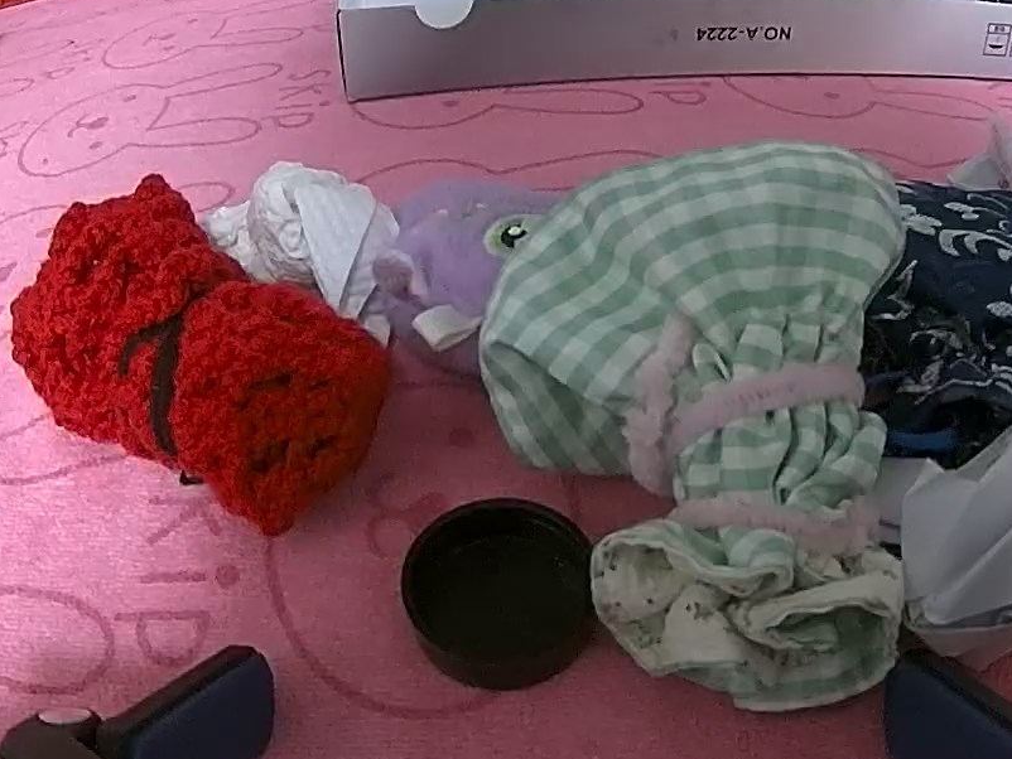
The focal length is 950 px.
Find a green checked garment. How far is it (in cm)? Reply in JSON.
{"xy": [676, 328], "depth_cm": 15.0}
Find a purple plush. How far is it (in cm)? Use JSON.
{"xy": [458, 231], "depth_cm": 18.9}
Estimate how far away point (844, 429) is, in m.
0.149
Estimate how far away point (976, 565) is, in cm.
14.3
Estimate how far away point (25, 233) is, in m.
0.263
